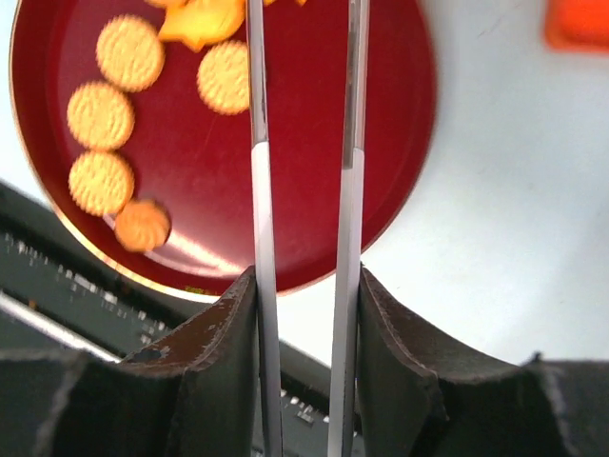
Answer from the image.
Any idea how far pixel (308, 275) is from pixel (487, 231) in millimetres? -> about 145 millimetres
From the camera, how far is pixel (487, 231) in millimetres? -> about 320 millimetres
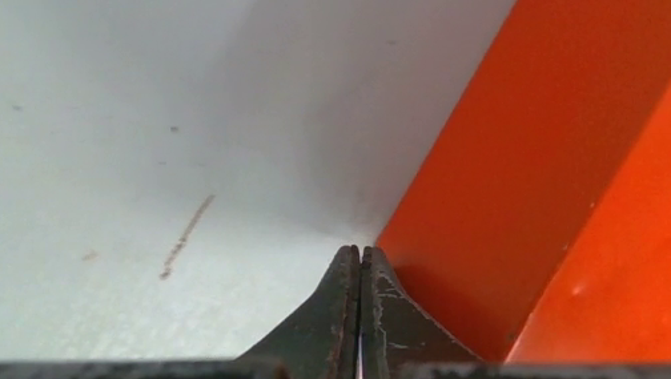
Any idea how far pixel (470, 205) is from pixel (244, 136) in millimetres? -> about 57 millimetres
From the camera, how far is pixel (223, 214) in millimetres? -> about 146 millimetres
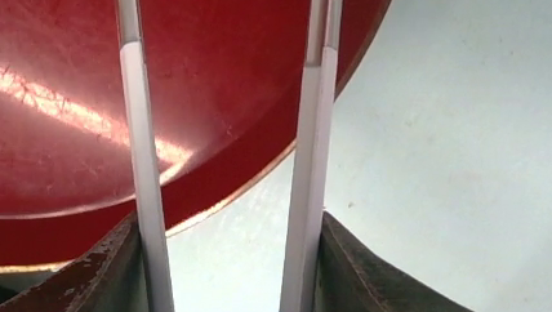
Any idea how far pixel (118, 123) is from pixel (352, 250) in millimetres? -> about 132 millimetres
From the camera, how far is pixel (424, 270) in millimetres? -> about 262 millimetres
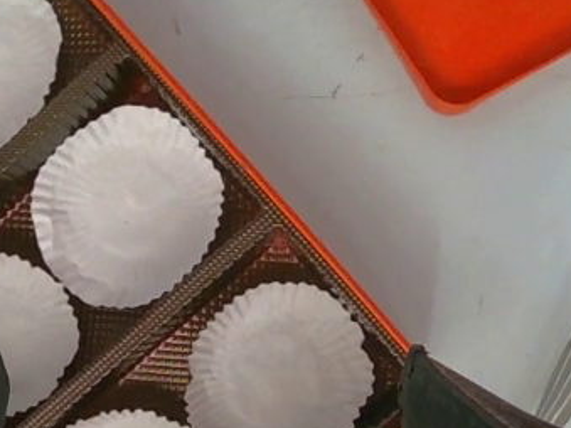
Any idea how far pixel (565, 236) is from pixel (514, 398) in millimetres? -> about 81 millimetres
From the camera, how far is pixel (514, 398) in millimetres? -> about 355 millimetres
